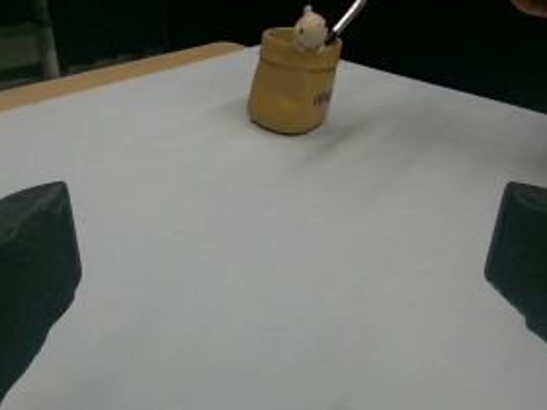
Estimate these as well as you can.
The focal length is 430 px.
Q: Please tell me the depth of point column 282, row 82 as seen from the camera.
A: In camera coordinates, point column 282, row 82 has a depth of 370 mm.
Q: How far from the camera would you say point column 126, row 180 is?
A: Point column 126, row 180 lies at roughly 300 mm from the camera.
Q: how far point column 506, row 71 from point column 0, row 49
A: The distance separating point column 506, row 71 and point column 0, row 49 is roughly 1671 mm.
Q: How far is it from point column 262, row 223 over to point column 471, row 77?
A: Point column 262, row 223 and point column 471, row 77 sit about 631 mm from each other.
